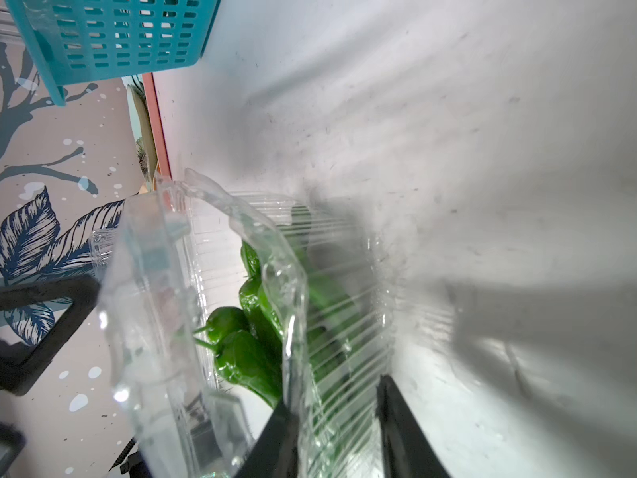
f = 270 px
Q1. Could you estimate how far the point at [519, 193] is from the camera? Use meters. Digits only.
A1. 0.067

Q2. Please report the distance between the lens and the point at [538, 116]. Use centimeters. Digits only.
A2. 6.0

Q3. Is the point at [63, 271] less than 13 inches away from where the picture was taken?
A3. no

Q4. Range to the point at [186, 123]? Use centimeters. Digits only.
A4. 35.6

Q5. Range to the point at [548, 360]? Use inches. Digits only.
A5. 2.8

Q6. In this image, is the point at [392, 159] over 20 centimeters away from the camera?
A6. no

